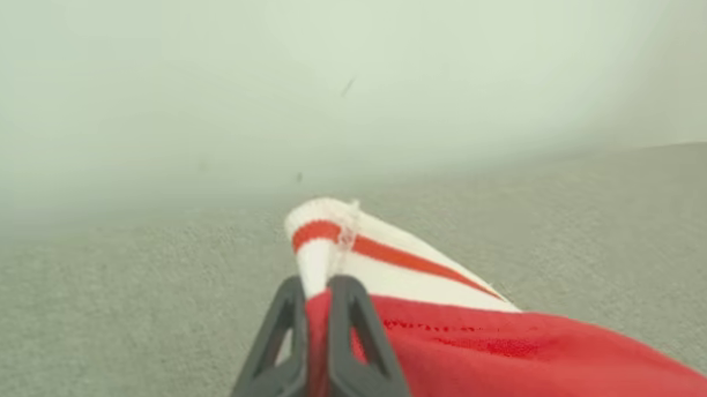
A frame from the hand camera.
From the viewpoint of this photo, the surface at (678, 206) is 41.8 centimeters away.
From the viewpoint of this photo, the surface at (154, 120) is 38.7 centimeters away.
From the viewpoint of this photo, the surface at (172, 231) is 28.3 centimeters away.
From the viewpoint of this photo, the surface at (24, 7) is 30.6 centimeters away.
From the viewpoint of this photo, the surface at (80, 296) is 23.0 centimeters away.
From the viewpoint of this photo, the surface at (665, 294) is 32.1 centimeters away.
